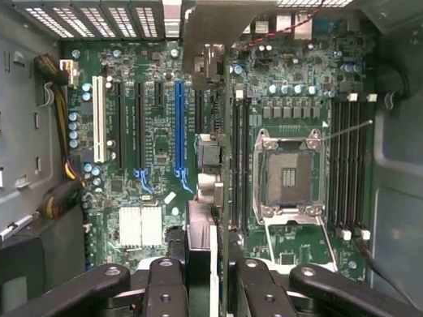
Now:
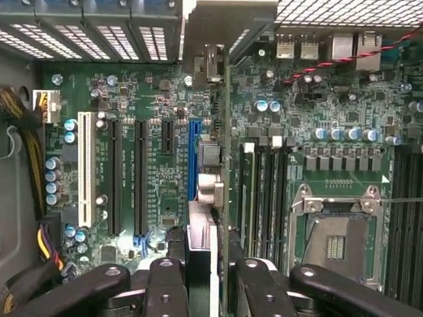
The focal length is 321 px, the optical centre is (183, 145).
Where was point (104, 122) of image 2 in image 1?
[111, 84]
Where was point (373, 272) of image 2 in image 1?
[319, 196]
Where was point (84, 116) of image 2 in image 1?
[96, 79]
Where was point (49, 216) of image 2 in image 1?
[72, 156]
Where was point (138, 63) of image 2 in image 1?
[136, 40]
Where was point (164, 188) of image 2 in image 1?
[157, 134]
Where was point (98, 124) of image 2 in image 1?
[107, 85]
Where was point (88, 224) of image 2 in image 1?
[102, 160]
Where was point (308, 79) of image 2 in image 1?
[262, 48]
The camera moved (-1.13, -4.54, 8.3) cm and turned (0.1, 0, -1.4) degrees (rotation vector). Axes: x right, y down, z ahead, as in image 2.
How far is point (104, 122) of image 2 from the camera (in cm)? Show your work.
Same point in image 1: (111, 84)
Lens distortion: small
With the camera's turn undone = (111, 84) rotated by (-0.1, 0, 1.4) degrees = (113, 83)
Shift in y = 83 − 122 = -39 px
Pixels from centre = 83 − 145 = -62 px
Depth = (focal length × move down − pixels from centre × move ahead) / shift = (321 × (-4.54) − (-62) × 8.3) / (-39) = (-1457.34 − (-514.6)) / (-39) = -942.74 / (-39) = 24.2 cm
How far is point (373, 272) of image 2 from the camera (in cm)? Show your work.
Same point in image 1: (319, 196)
Lens distortion: small
With the camera's turn undone = (319, 196) rotated by (-0.1, 0, 1.4) degrees = (318, 200)
Shift in y = 200 − 272 = -72 px
Pixels from centre = 200 − 145 = 55 px
Depth = (focal length × move down − pixels from centre × move ahead) / shift = (321 × (-4.54) − 55 × 8.3) / (-72) = (-1457.34 − 456.5) / (-72) = -1913.84 / (-72) = 26.6 cm
